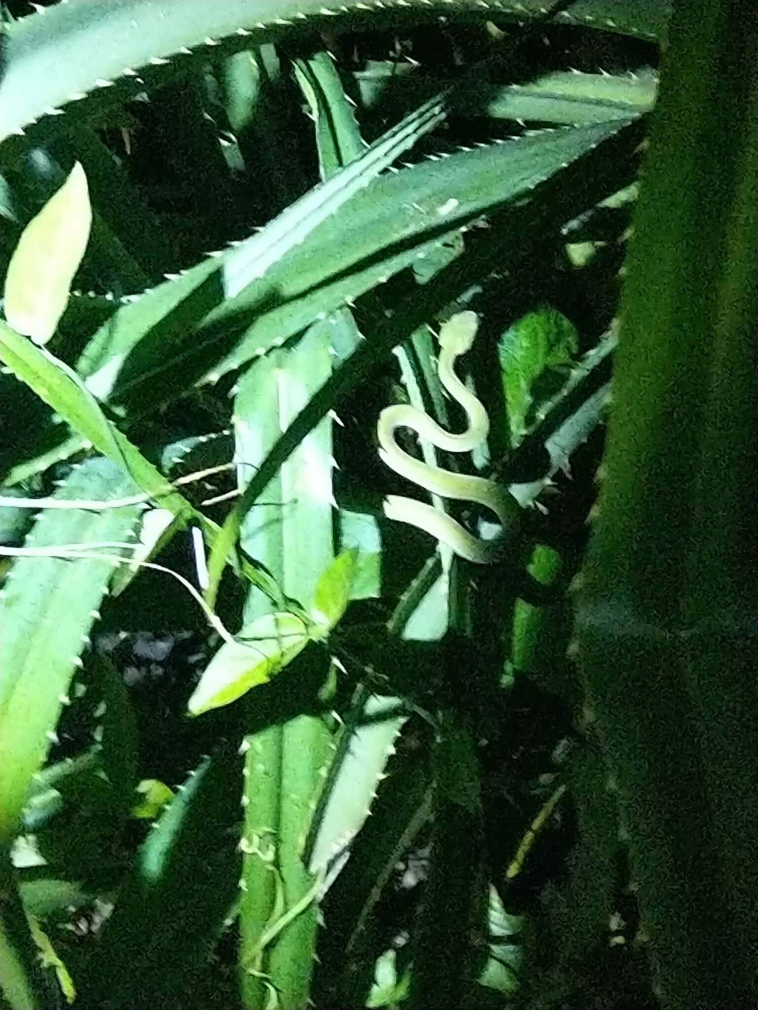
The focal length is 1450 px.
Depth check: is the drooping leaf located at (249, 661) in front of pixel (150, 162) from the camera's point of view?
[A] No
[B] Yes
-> B
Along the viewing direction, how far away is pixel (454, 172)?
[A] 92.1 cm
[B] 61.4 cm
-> A
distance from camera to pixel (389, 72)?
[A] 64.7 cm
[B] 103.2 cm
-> B
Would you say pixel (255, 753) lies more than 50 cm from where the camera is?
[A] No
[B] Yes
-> B
